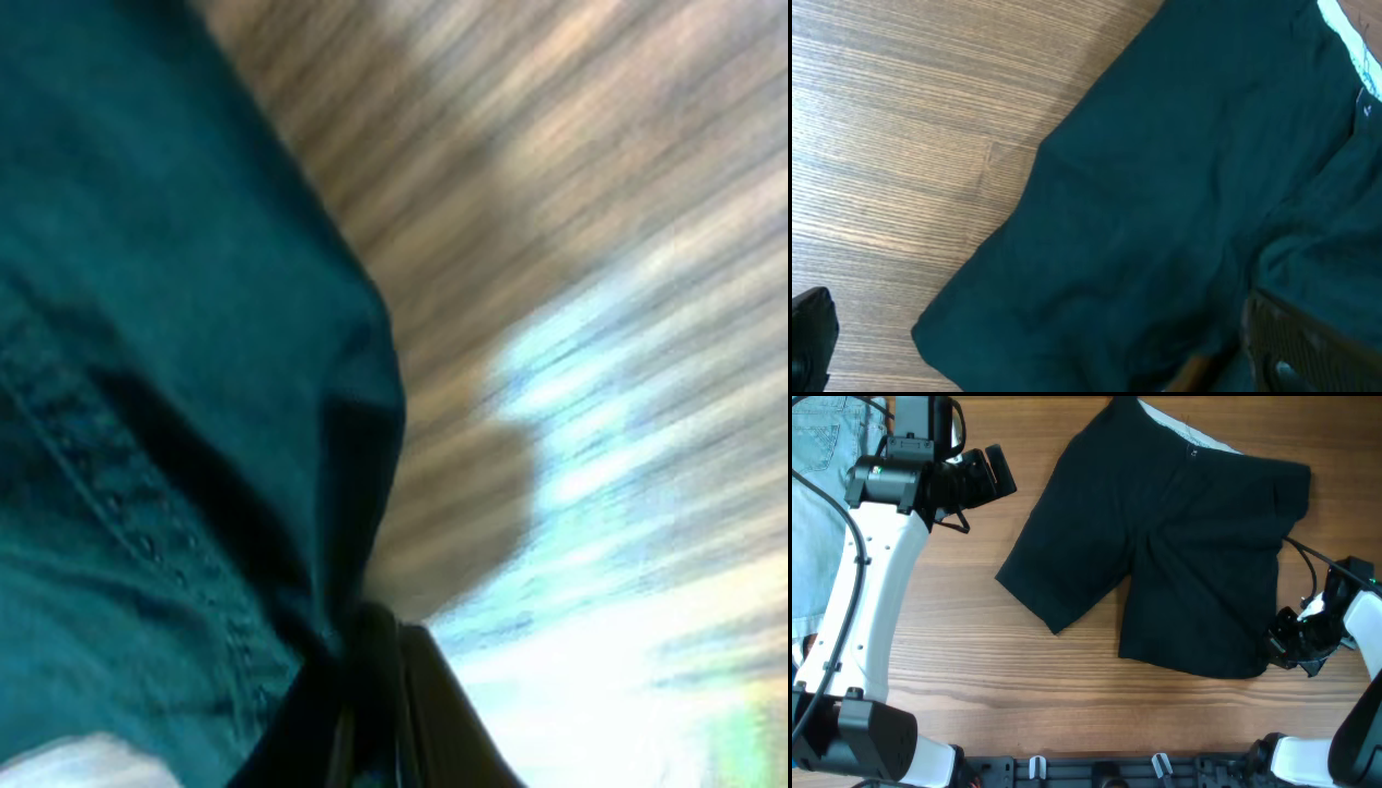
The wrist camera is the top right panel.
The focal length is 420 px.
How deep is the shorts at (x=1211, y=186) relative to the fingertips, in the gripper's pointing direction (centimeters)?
Estimated 25.4 centimeters.

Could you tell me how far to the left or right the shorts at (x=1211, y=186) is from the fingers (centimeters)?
15.0 centimeters to the right, approximately.

